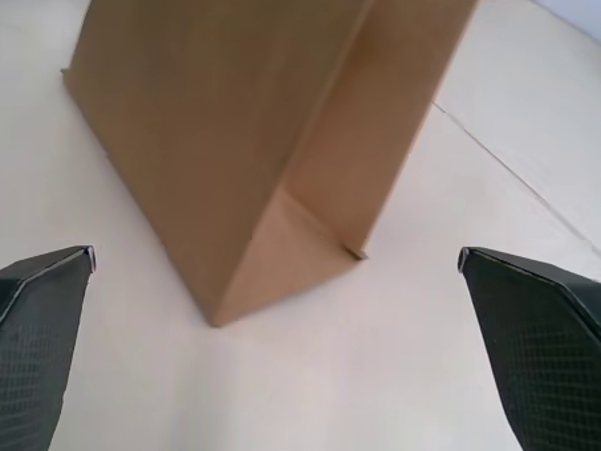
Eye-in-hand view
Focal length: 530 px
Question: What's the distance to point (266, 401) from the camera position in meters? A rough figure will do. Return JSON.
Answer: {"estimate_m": 0.21}

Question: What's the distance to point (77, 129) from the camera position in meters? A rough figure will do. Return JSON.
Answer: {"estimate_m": 0.30}

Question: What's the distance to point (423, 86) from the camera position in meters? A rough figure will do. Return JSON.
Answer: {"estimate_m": 0.22}

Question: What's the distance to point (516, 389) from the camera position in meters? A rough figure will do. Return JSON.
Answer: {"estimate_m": 0.09}

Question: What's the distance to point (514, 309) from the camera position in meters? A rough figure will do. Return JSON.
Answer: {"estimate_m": 0.09}

